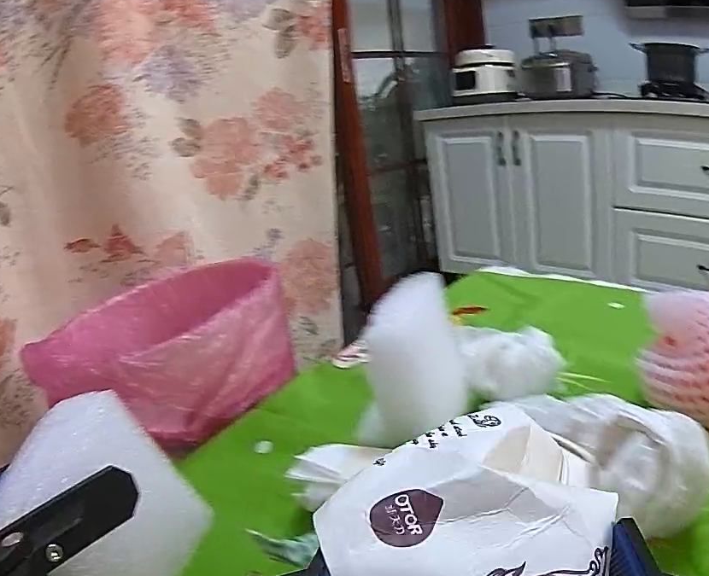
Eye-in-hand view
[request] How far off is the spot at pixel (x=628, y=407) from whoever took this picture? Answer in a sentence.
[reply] I'd estimate 0.20 m.
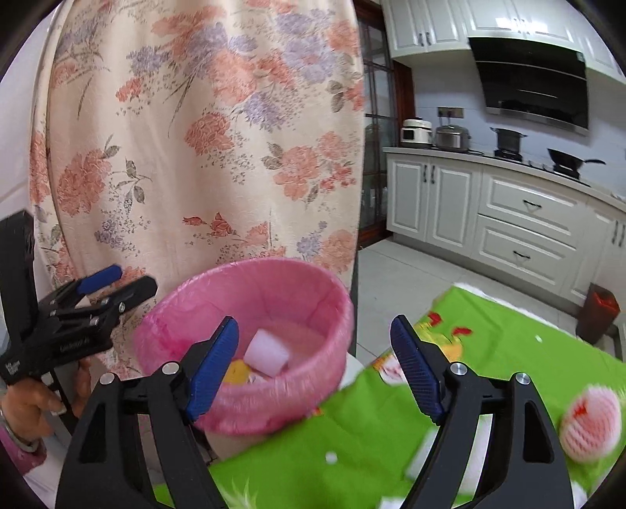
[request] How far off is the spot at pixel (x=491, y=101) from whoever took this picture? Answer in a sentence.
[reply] I'd estimate 1.14 m.
